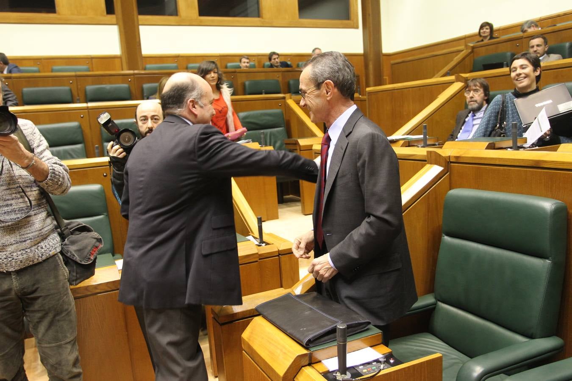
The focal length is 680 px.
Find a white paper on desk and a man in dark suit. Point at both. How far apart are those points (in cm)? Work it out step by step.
White paper on desk: pixel (354, 358), depth ≈ 199.4 cm
Man in dark suit: pixel (354, 202), depth ≈ 223.3 cm
Offset across the image ≈ 45.7 cm
Depth offset = 223.3 - 199.4 = 23.9 cm
Straight-line distance = √(offset across the image² + depth offset²) = √(45.7² + 23.9²) = 51.6 cm
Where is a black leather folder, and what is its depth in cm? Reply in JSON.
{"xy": [310, 317], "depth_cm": 210.9}
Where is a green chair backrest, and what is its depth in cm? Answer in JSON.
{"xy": [498, 269], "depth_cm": 242.8}
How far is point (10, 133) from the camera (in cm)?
228.7
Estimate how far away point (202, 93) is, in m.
2.324
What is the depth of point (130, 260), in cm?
225.8
